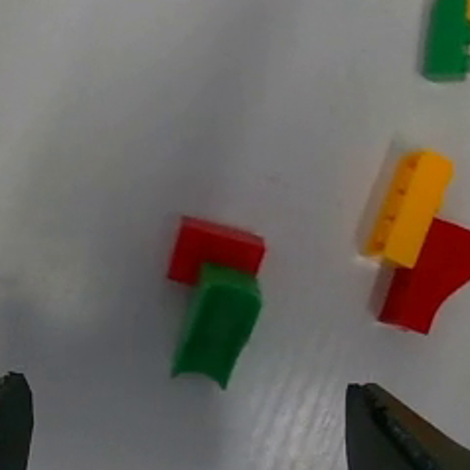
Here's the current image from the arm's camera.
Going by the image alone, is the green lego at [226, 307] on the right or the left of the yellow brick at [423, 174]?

Left

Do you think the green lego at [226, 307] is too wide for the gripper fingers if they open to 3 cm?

No

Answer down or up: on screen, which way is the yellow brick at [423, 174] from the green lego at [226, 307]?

Up

